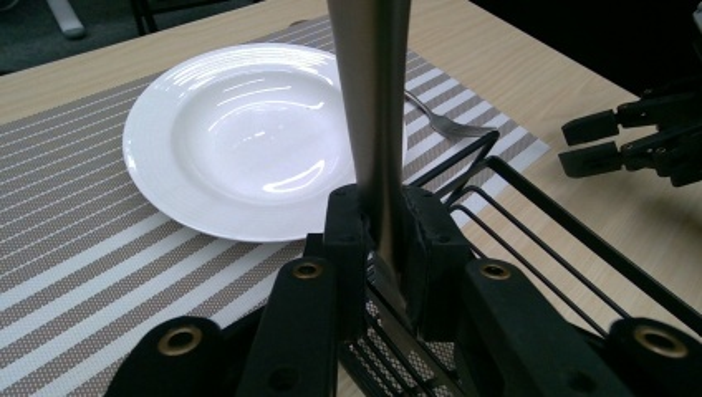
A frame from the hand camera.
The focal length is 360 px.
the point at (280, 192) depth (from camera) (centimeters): 27.3
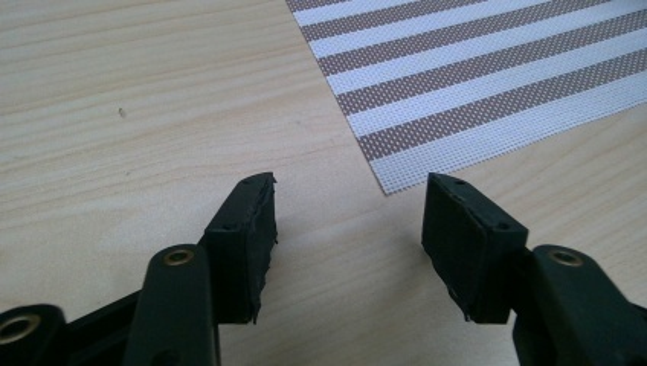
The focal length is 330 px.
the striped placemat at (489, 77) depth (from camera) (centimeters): 14.8
